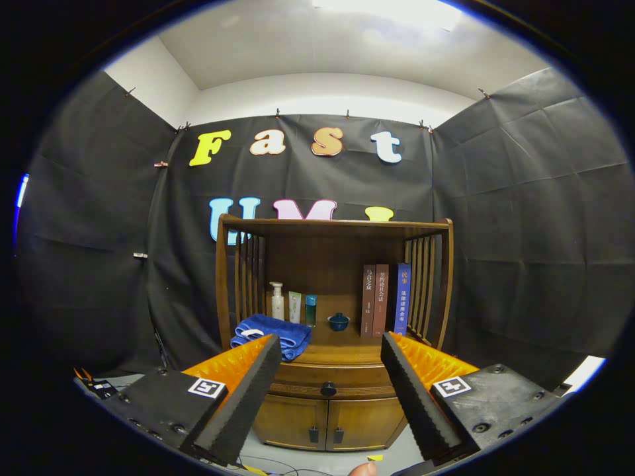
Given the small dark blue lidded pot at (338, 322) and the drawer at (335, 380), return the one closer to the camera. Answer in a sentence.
Between the small dark blue lidded pot at (338, 322) and the drawer at (335, 380), the one more in the foreground is the drawer.
